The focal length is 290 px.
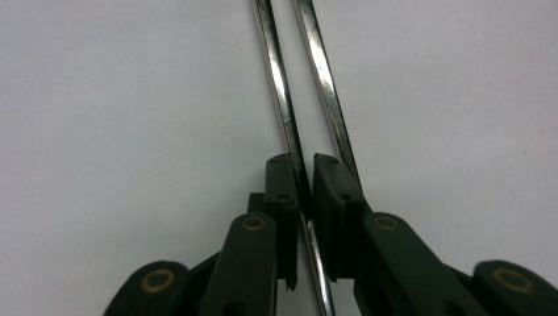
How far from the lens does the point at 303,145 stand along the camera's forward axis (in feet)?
0.37

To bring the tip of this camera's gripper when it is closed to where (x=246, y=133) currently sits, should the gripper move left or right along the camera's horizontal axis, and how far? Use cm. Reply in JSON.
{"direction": "left", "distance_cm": 2.2}

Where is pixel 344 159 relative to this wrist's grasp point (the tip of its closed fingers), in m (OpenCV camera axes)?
(0.016, -0.007, 0.000)

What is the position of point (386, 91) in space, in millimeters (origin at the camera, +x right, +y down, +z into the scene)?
(43, -27, 114)

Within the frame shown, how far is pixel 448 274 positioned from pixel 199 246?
0.09m

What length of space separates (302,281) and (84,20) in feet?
0.42

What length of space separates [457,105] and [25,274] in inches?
7.10

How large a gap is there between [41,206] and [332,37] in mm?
130

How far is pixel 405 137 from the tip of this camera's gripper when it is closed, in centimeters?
4.4

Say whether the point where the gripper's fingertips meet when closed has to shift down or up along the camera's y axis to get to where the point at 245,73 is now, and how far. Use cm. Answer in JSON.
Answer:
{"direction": "up", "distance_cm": 4.1}

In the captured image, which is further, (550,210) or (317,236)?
(550,210)

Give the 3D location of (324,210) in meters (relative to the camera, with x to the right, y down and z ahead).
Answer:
(0.013, 0.014, 0.080)

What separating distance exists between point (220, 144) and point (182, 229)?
0.119ft

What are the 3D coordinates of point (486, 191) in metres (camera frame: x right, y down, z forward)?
(0.084, 0.013, 0.115)

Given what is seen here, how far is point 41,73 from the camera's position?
109 millimetres

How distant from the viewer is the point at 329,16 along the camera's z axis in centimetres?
11.4

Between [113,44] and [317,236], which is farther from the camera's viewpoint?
[113,44]

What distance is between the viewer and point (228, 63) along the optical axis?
11.2cm

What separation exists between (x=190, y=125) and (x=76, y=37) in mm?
56

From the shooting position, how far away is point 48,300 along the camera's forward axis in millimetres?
107

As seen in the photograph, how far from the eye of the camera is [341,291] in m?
0.10

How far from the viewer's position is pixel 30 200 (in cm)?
10.8

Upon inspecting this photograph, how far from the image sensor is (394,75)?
0.11 metres

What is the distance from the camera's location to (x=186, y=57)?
112 mm

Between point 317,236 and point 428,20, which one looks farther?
point 428,20
